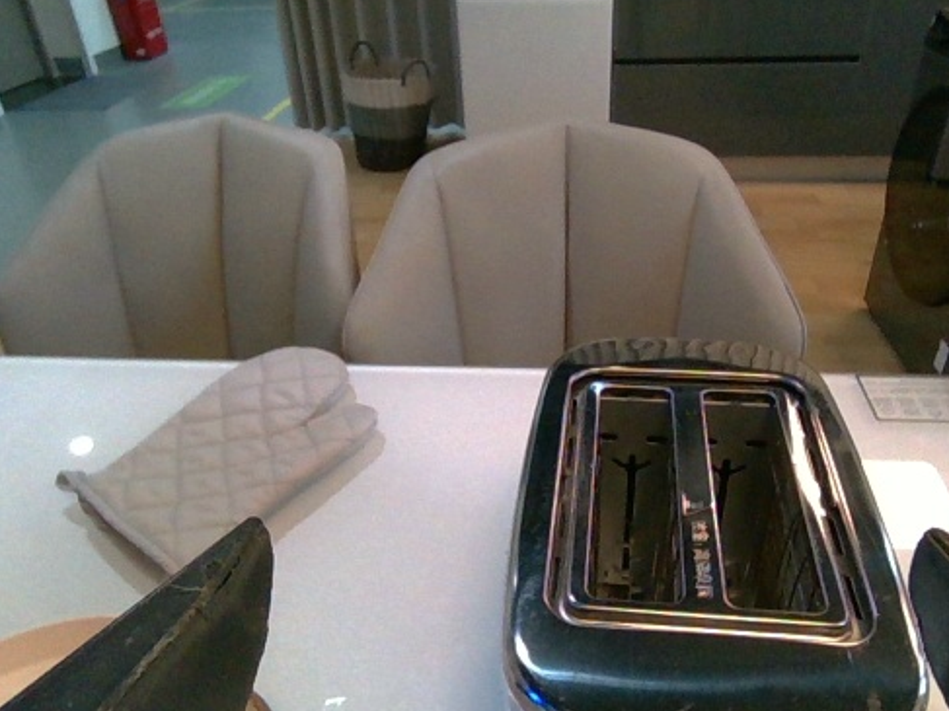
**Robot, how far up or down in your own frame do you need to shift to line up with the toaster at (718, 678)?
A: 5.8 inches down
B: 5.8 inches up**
A

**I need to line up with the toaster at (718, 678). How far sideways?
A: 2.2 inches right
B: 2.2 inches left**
A

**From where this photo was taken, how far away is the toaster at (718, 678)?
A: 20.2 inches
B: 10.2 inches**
B

